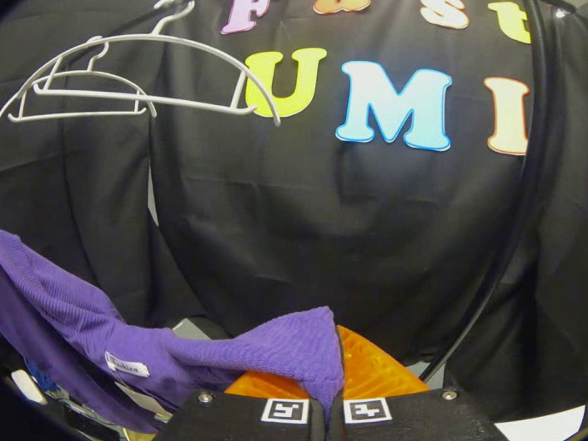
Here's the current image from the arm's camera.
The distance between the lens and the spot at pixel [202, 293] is 126.0 cm.
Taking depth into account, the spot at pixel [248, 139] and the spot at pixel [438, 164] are 63.2 cm apart.
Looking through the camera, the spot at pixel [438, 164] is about 69.3 cm away.
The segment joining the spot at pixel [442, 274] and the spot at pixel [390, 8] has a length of 107.7 cm.
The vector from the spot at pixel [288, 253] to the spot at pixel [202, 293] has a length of 61.6 cm.
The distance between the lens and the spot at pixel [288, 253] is 95.0 cm.
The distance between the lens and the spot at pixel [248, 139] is 88.8 cm.
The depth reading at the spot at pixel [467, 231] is 71.0 cm.
